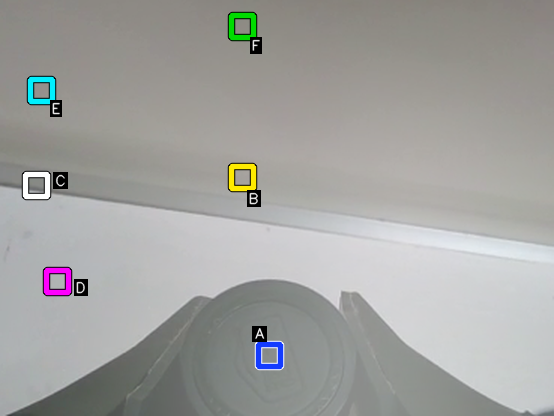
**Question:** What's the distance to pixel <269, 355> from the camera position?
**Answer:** 0.101 metres.

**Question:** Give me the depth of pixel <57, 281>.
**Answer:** 0.502 metres.

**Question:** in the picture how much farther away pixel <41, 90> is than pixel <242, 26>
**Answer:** 0.095 metres.

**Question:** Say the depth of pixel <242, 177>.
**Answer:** 0.532 metres.

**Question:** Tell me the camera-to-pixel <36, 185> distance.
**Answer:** 0.558 metres.

